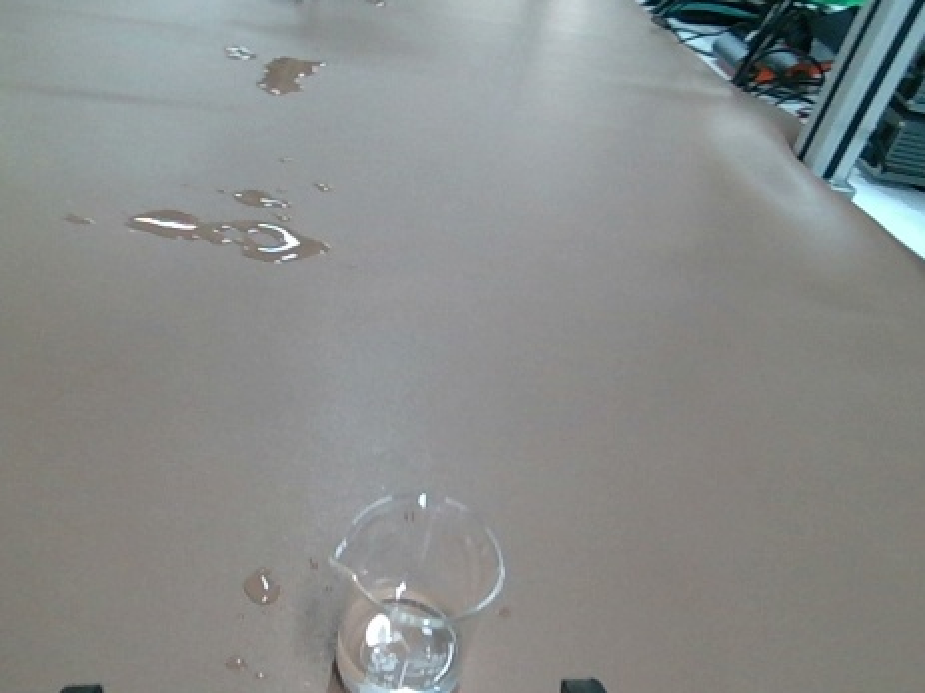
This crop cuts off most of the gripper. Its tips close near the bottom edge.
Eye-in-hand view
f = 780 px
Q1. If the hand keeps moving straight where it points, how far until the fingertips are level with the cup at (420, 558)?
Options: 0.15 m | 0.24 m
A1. 0.15 m

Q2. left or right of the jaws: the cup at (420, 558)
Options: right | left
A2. right

